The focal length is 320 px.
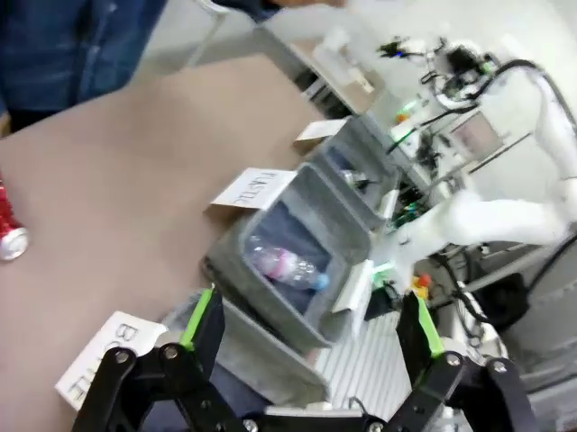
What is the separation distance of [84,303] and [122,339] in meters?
0.085

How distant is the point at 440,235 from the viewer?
0.786 m

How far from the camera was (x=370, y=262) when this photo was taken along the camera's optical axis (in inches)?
23.65

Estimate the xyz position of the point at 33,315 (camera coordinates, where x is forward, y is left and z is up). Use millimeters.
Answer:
(262, 281, -88)

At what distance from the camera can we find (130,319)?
30.0 cm

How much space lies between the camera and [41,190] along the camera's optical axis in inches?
12.77

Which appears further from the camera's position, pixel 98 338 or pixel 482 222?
pixel 482 222

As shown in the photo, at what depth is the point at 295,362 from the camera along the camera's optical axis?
367 millimetres

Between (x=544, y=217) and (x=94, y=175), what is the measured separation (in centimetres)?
92.1

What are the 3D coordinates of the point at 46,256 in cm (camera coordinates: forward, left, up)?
(30.0, 28.8, -2.8)

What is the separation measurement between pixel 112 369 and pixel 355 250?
0.619 meters

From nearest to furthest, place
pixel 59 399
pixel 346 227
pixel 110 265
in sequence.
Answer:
1. pixel 59 399
2. pixel 110 265
3. pixel 346 227

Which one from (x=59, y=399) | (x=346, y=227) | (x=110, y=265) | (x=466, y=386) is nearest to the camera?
(x=466, y=386)

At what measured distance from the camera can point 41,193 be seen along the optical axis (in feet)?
1.062

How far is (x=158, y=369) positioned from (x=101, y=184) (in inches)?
15.07

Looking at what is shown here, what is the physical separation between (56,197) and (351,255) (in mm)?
556

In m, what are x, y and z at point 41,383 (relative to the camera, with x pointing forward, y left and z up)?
(0.238, 0.263, -0.157)

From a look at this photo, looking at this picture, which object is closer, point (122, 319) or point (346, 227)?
point (122, 319)

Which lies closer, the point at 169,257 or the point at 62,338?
the point at 62,338

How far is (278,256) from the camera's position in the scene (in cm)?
51.4

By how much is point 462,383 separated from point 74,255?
1.308 feet

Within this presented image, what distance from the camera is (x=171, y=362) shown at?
0.318 feet

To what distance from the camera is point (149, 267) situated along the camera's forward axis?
1.298ft
